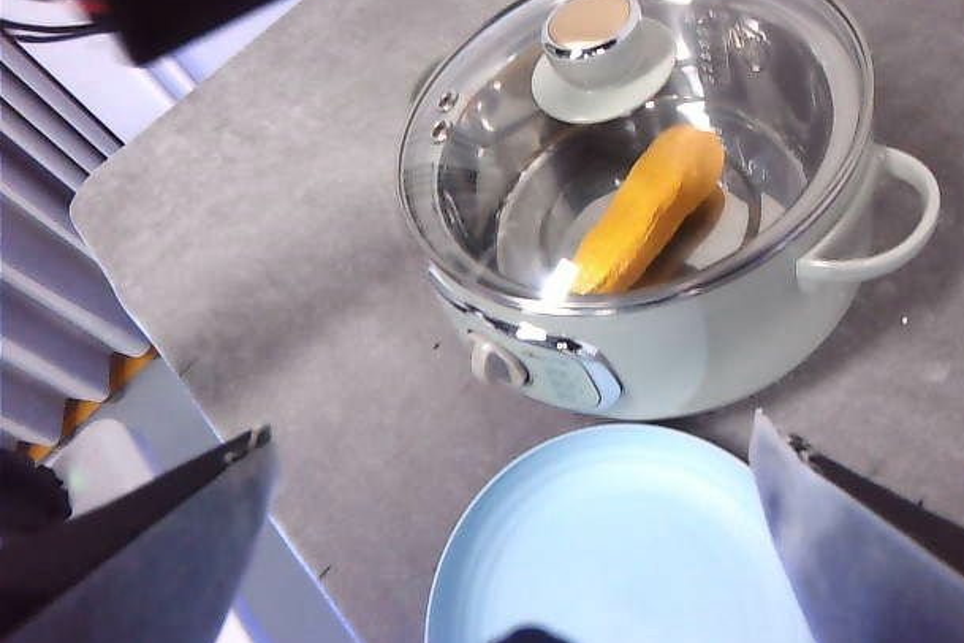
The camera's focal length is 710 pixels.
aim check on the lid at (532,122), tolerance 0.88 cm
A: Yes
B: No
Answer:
B
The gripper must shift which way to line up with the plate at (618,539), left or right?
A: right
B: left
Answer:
A
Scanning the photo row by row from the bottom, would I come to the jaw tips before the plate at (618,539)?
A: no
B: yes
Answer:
A
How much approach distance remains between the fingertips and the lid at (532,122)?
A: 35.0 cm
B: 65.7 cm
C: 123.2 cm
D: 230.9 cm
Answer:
A
